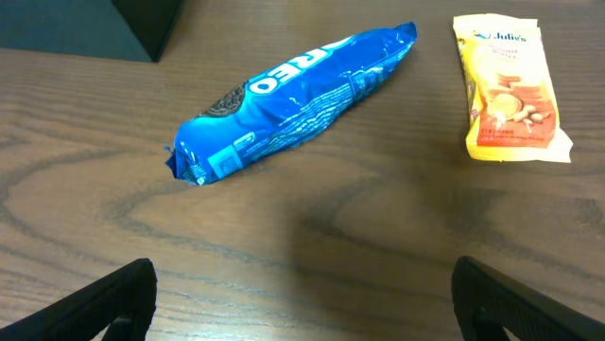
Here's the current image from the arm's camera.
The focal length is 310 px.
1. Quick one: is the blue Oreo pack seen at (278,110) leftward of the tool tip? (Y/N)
Y.
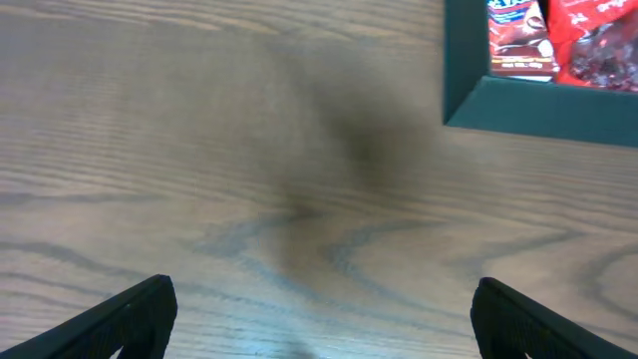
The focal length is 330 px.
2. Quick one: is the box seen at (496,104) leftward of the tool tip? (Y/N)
N.
